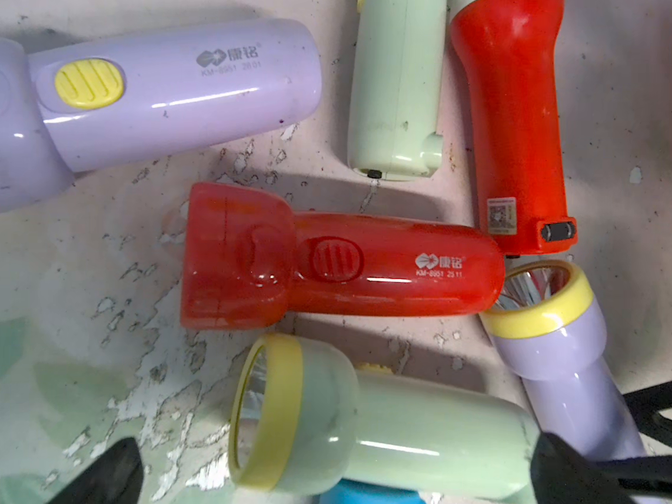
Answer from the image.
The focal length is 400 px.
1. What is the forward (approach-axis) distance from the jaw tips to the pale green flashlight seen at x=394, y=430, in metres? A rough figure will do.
Roughly 0.03m
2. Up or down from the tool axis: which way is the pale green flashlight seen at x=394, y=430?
Down
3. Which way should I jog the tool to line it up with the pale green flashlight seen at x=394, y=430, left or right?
Right
